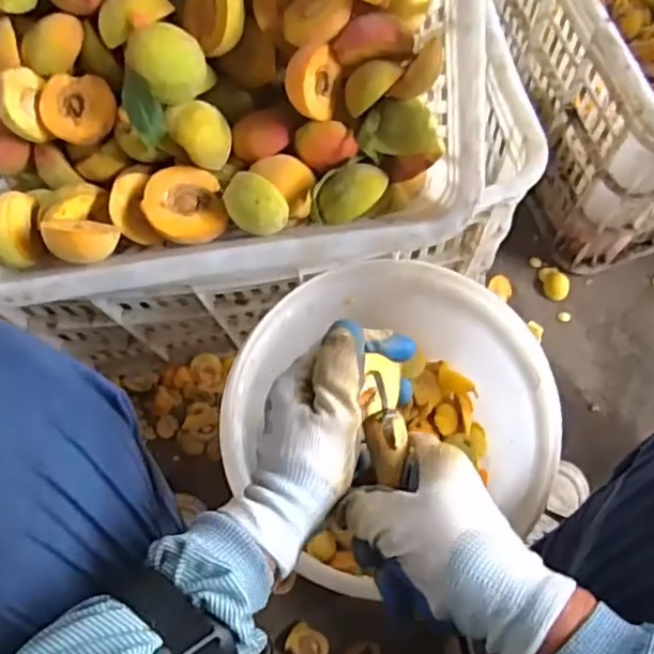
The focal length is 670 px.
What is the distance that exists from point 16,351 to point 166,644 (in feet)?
0.579

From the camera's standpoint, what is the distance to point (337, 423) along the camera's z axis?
36.8 centimetres

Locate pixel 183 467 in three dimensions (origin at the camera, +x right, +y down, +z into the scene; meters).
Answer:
(-0.154, 0.159, 0.753)

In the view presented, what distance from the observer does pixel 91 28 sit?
0.493 m

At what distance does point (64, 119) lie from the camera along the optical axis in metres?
0.486

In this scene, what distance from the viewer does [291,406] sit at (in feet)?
1.243

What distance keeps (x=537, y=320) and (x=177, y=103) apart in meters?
0.515

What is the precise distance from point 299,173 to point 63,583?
0.293 metres

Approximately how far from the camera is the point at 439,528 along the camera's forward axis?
32.9 cm

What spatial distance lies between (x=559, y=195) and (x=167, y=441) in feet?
1.721

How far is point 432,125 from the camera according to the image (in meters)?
0.473

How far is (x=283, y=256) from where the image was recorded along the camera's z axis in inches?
18.01

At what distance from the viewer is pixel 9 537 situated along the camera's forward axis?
13.96 inches

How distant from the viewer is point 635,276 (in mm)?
815

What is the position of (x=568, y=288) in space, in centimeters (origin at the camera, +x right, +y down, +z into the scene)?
(29.8, -4.4, 80.1)

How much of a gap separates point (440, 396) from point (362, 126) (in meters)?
0.307

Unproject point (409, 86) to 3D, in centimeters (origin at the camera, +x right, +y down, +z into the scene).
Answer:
(5.8, -15.8, 45.3)
